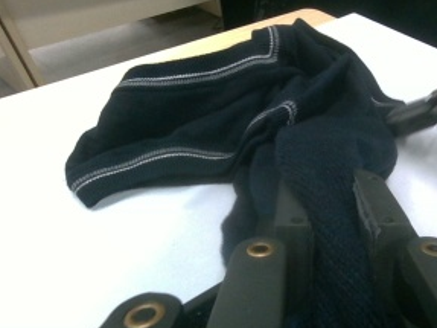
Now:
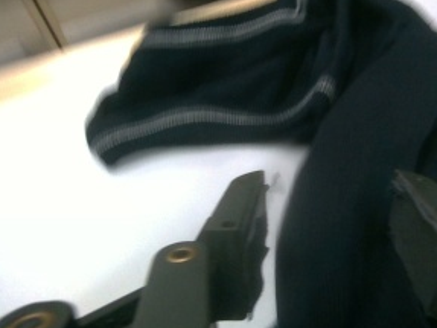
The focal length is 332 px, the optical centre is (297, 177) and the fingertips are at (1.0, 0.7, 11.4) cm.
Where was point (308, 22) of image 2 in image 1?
[280, 61]
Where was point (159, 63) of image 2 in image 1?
[138, 101]
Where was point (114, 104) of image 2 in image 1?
[95, 145]
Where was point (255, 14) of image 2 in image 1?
[231, 53]
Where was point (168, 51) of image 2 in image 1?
[146, 88]
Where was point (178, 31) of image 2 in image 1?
[157, 68]
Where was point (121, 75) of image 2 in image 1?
[102, 115]
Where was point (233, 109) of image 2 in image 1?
[209, 145]
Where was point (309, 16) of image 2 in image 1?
[282, 56]
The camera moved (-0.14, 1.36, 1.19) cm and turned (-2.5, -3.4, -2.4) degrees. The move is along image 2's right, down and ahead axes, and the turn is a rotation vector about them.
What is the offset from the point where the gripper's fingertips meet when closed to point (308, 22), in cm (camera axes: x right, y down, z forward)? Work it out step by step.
Match in image 1: (280, 61)
Lens distortion: small, but there's too little parallax to triangulate reliably
Estimated depth ≈ 28.1 cm
Right of the camera = (x - centre x) * depth / focal length = (308 - 297) * 28.1 / 332 = 0.9 cm
Down from the camera = (y - centre y) * depth / focal length = (22 - 177) * 28.1 / 332 = -13.1 cm
Offset = (right, down, depth) - fingertips = (0.9, -13.1, 28.1) - (1.0, 0.7, 11.4) = (-0.1, -13.8, 16.7) cm
If I closed now, would that point be between the fingertips? no
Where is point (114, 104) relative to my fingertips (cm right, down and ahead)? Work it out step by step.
Match in image 1: (95, 145)
Lens distortion: small
With the camera's turn undone = (95, 145) rotated by (2.5, 3.4, 2.4) degrees = (122, 124)
Disparity in y = 124 - 104 = 20 px
Pixels from centre = 124 - 177 = -53 px
Depth = (focal length * move down - pixels from centre * move ahead) / disparity = (332 * 1.36 - (-53) * 1.19) / 20 = (451.52 - (-63.07)) / 20 = 514.59 / 20 = 25.7 cm
Right of the camera = (x - centre x) * depth / focal length = (114 - 297) * 25.7 / 332 = -14.2 cm
Down from the camera = (y - centre y) * depth / focal length = (104 - 177) * 25.7 / 332 = -5.7 cm
Offset = (right, down, depth) - fingertips = (-14.2, -5.7, 25.7) - (1.0, 0.7, 11.4) = (-15.2, -6.4, 14.3) cm
If I closed now, would that point be between the fingertips? no
